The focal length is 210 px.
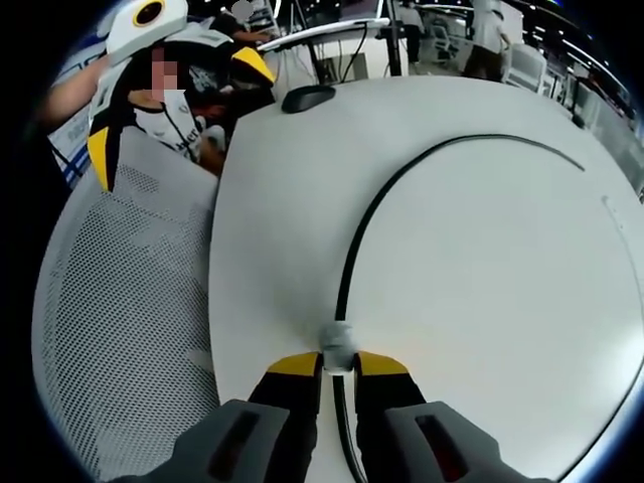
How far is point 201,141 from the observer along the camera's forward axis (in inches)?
22.03

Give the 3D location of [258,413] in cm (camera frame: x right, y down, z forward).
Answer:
(-2.2, 5.0, 4.9)

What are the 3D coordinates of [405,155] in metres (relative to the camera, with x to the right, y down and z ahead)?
(0.078, -0.100, 0.199)

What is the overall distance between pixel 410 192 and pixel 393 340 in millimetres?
123

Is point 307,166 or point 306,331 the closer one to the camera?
point 306,331

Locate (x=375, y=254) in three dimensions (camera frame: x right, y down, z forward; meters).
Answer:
(0.033, 0.003, 0.153)

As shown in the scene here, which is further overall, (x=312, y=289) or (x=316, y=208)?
(x=316, y=208)

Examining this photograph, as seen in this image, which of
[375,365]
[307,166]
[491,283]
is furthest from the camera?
[307,166]

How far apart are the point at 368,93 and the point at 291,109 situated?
142 millimetres

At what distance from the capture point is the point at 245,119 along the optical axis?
1.136 ft

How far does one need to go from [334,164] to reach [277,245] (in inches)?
4.12

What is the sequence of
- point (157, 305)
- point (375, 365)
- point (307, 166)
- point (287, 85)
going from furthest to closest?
1. point (287, 85)
2. point (307, 166)
3. point (157, 305)
4. point (375, 365)

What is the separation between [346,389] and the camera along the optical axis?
4.38 inches

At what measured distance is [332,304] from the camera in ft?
0.463

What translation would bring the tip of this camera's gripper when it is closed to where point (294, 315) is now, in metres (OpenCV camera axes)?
(-0.029, -0.017, 0.017)

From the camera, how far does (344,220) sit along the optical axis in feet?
0.565

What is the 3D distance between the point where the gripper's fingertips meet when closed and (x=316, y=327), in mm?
20

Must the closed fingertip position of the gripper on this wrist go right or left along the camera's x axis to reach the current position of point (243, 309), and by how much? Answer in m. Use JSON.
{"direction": "left", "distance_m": 0.072}

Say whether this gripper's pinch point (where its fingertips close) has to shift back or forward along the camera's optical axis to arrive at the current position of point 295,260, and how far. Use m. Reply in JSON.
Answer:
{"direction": "forward", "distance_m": 0.038}

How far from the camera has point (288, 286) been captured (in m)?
0.154

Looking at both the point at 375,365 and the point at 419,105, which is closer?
the point at 375,365

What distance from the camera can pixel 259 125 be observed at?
308 mm

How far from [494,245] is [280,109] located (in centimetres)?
39.6

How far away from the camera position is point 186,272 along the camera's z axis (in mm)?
183

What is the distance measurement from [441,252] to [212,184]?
27.5 cm

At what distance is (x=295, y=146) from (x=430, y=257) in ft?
0.675

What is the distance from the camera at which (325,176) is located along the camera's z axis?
203mm
